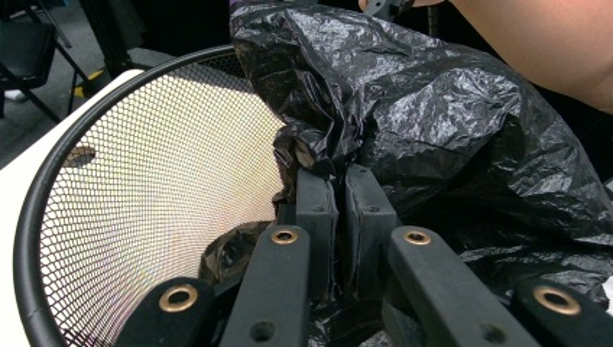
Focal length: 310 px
<question>How far back from the lens is the spot at pixel (275, 90)?</question>
<answer>13.4 cm</answer>
<question>How far back from the lens is the spot at pixel (295, 62)?</question>
<answer>12.6 cm</answer>
<question>How far back from the lens is the spot at pixel (500, 191)?</question>
<answer>14.1 cm</answer>
<question>How far back from the lens is the spot at pixel (548, 262)?</question>
<answer>13.9 cm</answer>
<question>How far back from the lens is the spot at pixel (46, 99)?</question>
<answer>155.0 cm</answer>
<question>How far back from the lens is the spot at pixel (535, 208)?</question>
<answer>13.8 cm</answer>
<question>How far is the spot at pixel (548, 262) away from the spot at pixel (391, 130)?</question>
<answer>9.6 cm</answer>
